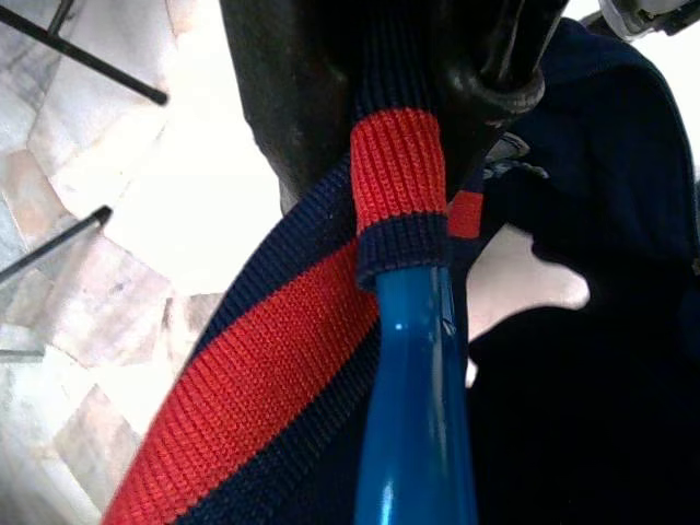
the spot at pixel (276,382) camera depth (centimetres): 6.2
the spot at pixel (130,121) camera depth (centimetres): 80.6
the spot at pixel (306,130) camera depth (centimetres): 6.7
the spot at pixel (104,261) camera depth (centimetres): 88.8
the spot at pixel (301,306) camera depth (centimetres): 6.3
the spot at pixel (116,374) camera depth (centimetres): 94.0
